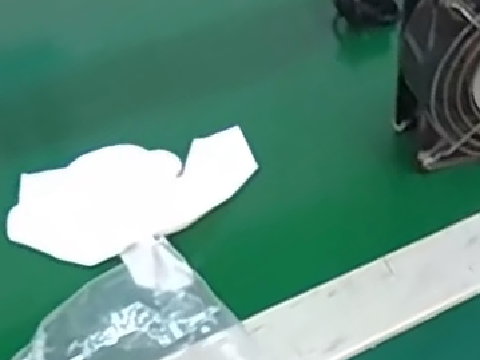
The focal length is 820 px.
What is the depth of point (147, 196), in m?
0.430
